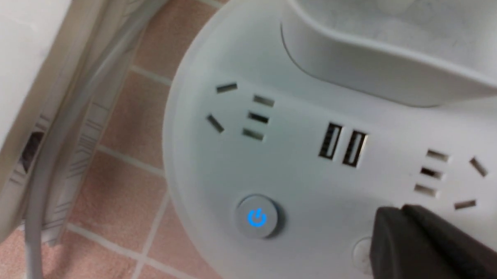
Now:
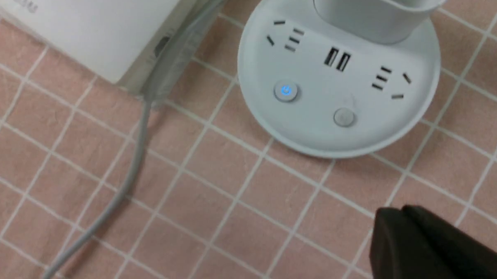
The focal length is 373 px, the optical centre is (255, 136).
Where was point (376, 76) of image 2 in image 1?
[420, 168]
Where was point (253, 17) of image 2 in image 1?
[180, 83]
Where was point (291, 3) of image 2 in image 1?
[243, 49]
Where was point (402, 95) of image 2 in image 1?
[473, 202]
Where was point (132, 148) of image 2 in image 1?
out of view
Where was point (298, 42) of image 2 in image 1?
[266, 120]
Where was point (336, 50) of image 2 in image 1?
[338, 127]
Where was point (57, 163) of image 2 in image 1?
out of view
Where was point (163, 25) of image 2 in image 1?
[15, 126]
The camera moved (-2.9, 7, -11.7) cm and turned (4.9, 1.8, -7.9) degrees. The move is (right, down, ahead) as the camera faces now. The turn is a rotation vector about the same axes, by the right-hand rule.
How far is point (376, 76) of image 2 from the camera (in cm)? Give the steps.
In image 1: (420, 168)
Lens distortion: small
Without the rotation = (420, 168) rotated by (-4.9, -1.8, 7.9) degrees = (400, 221)
Shift in y = 221 - 76 = 145 px
Pixels from centre = 221 - 136 = 85 px
Depth = (focal length * move down - pixels from centre * move ahead) / shift = (373 * 7 - 85 * (-11.7)) / 145 = (2611 - (-994.5)) / 145 = 3605.5 / 145 = 24.9 cm
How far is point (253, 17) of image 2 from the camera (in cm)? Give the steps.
In image 1: (180, 83)
Lens distortion: small
Without the rotation = (180, 83) rotated by (-4.9, -1.8, 7.9) degrees = (174, 104)
Shift in y = 104 - 17 = 87 px
Pixels from centre = 104 - 136 = -32 px
Depth = (focal length * move down - pixels from centre * move ahead) / shift = (373 * 7 - (-32) * (-11.7)) / 87 = (2611 - 374.4) / 87 = 2236.6 / 87 = 25.7 cm
